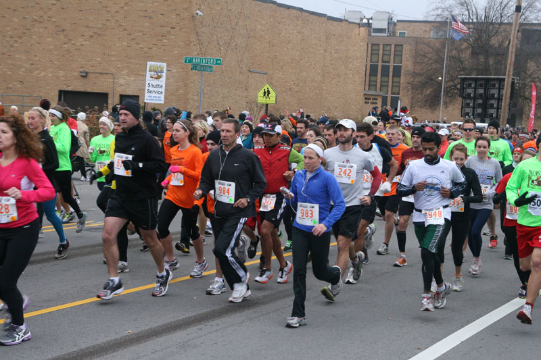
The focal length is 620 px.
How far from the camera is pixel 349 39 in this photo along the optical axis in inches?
2309

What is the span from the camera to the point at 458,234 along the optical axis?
7.83 m

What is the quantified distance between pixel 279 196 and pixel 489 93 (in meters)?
20.1

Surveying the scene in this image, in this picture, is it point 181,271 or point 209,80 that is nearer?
point 181,271

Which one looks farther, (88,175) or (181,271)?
(88,175)

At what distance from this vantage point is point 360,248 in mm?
8539

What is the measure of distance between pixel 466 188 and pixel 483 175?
154 centimetres

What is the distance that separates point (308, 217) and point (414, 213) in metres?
1.51

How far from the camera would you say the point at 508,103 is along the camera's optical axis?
25266 millimetres

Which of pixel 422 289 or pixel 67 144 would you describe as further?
pixel 67 144

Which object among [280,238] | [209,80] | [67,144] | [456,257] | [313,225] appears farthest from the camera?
[209,80]

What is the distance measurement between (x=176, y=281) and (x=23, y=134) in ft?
10.1

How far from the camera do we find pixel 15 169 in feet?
17.5

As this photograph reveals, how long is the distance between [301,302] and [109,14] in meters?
29.6

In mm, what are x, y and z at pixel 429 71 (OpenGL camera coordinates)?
(16235, 11146, -63188)

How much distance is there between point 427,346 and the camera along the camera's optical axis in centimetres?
566

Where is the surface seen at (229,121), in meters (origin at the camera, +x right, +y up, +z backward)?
(-0.46, 0.66, -6.97)

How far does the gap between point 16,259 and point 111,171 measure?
2.05 meters

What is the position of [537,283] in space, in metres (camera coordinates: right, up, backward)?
(2.71, -1.05, -6.25)

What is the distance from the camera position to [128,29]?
32.7m

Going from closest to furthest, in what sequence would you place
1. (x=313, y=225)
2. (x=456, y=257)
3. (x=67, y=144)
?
(x=313, y=225), (x=456, y=257), (x=67, y=144)

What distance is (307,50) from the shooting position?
53.2 meters

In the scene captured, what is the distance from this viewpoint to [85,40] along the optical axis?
1289 inches
